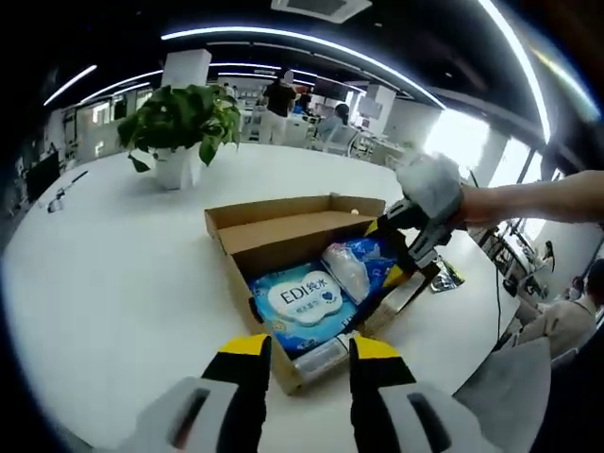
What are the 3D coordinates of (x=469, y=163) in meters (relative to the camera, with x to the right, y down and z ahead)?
(3.361, -1.742, 2.935)

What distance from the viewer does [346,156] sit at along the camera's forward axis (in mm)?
2491

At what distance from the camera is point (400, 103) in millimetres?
4252

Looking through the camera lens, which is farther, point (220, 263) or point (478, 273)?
point (478, 273)

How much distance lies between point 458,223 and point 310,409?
0.975 ft

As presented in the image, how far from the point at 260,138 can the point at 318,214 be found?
99.58 inches

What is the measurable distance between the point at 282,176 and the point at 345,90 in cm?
295.7

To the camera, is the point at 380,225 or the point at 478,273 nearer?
the point at 380,225

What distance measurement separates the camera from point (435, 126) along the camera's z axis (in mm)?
3565

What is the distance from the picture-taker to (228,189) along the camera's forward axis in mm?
493

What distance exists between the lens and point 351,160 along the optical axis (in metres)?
1.072

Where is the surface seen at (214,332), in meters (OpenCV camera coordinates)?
(-0.123, 0.111, 0.216)

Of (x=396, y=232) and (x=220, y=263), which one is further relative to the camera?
(x=396, y=232)

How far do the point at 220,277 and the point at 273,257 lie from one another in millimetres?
102

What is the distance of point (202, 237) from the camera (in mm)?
336

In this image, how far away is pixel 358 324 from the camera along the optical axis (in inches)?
10.33

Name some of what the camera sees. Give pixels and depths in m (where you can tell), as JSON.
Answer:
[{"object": "potted plant", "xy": [178, 118], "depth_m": 0.286}, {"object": "open cardboard shoe box", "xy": [275, 232], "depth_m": 0.282}, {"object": "table", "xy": [103, 284]}, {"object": "soft blue-and-white plastic pack", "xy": [361, 265], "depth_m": 0.275}, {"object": "blue EDI wipes pack", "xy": [303, 301], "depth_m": 0.247}]

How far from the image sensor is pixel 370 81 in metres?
3.989
